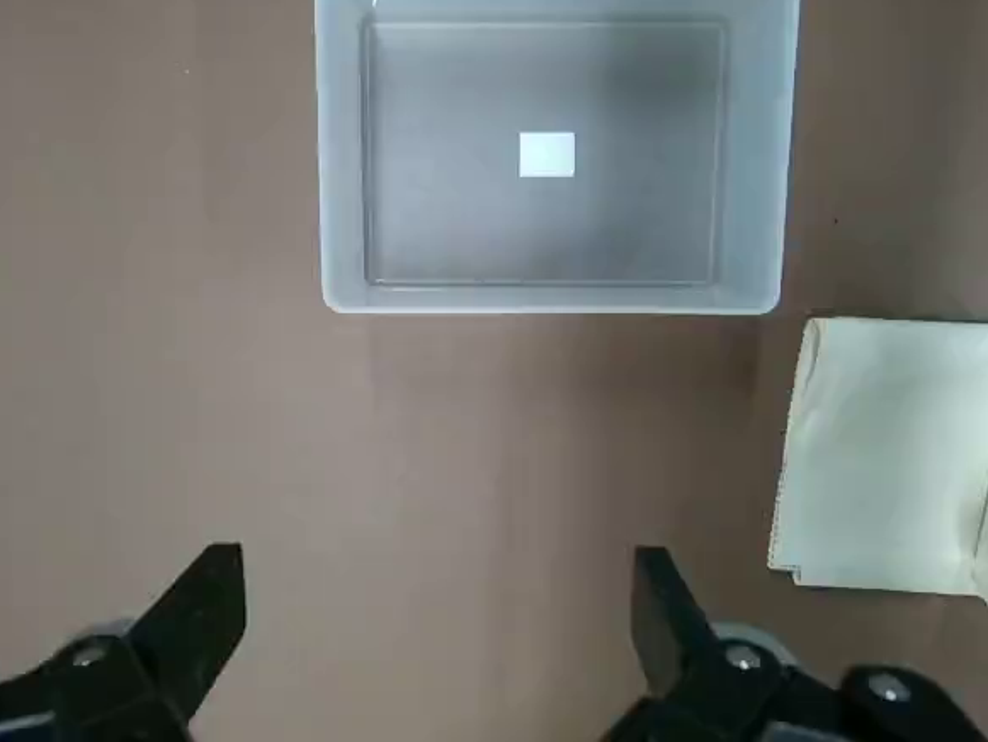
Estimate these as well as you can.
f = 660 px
For the small white label, the width is 2 inches.
From the viewpoint of this photo, the small white label is 22 inches away.
